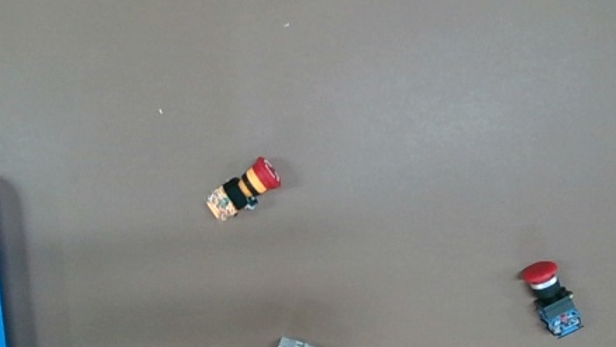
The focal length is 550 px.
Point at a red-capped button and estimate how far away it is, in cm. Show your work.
Pixel: (540, 271)
Edges: (524, 280), (556, 264)
Apparent size = sqrt((556 - 524)^2 + (280 - 264)^2) = 36 px
Actual size: about 3.8 cm
Distance from the camera = focal length * actual size / apparent size = 550 * 3.8 / 36 = 58.1 cm
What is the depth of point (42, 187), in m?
0.61
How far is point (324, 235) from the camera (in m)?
0.61
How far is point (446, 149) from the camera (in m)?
0.60
